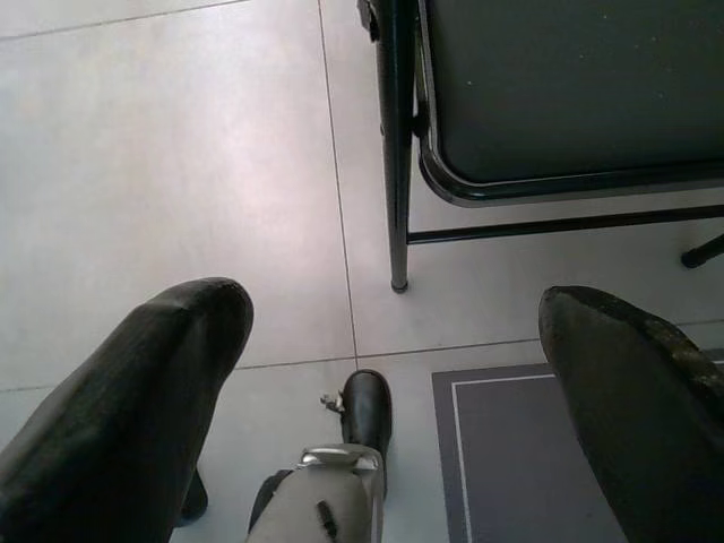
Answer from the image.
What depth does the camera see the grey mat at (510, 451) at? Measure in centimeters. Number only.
63.7
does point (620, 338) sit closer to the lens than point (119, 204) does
yep
